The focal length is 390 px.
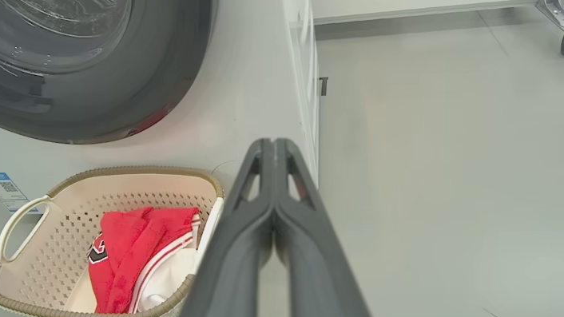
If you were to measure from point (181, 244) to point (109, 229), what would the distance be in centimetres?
10.5

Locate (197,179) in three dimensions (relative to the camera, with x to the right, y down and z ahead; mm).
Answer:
(-119, 29, 546)

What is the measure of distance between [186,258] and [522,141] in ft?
1.98

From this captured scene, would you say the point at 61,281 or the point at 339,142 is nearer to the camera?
the point at 61,281

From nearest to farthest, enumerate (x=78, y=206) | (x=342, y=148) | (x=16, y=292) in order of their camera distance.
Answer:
(x=16, y=292), (x=78, y=206), (x=342, y=148)

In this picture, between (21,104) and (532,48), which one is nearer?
(21,104)

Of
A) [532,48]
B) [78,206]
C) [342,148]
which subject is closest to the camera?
[78,206]

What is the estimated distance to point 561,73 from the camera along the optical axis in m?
0.84

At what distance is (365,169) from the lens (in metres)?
0.71

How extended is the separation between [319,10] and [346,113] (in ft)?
1.16

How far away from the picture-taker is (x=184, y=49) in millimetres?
412

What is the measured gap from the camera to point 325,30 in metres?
1.18

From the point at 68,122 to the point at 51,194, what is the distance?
0.13 meters

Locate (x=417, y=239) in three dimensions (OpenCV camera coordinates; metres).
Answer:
(0.196, 0.118, 0.586)

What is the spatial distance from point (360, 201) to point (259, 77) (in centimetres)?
29.7

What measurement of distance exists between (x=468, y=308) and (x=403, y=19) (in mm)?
892

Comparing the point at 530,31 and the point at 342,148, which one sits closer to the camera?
the point at 342,148

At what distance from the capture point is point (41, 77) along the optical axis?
1.606 ft

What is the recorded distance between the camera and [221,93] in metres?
0.48

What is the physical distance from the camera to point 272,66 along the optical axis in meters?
0.46

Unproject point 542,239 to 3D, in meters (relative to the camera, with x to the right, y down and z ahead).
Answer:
(0.356, 0.112, 0.556)

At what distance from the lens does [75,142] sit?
509 mm

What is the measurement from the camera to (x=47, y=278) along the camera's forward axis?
0.53 metres
